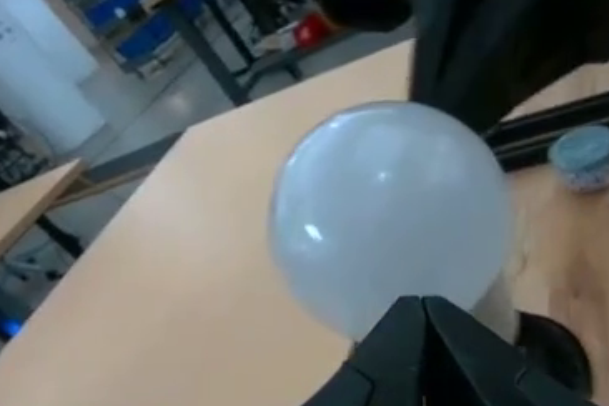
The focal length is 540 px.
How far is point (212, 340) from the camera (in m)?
0.622
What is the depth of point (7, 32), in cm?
439.0
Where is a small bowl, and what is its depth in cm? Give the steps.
Position in the image: (583, 157)
Endpoints: (584, 125), (584, 192)
Span in pixels = 192 - 125 = 67 px
Real span ~ 6.5 cm
Distance = focal length * real span / span in pixels = 540 * 6.5 / 67 = 52.4 cm
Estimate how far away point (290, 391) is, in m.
0.497
